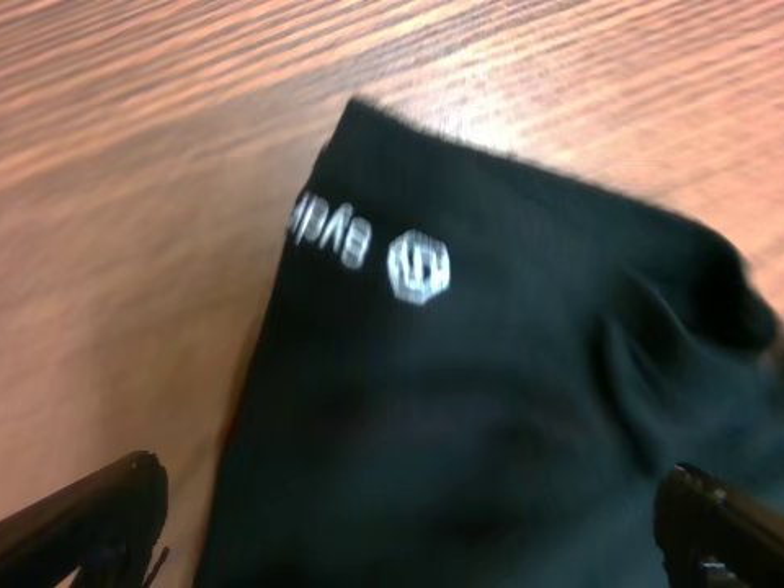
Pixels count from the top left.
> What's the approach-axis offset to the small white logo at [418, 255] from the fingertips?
The small white logo at [418, 255] is 7 centimeters ahead.
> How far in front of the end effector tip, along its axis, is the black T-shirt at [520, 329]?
7 centimeters.
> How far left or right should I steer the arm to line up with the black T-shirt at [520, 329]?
Maybe 3 centimeters to the right.
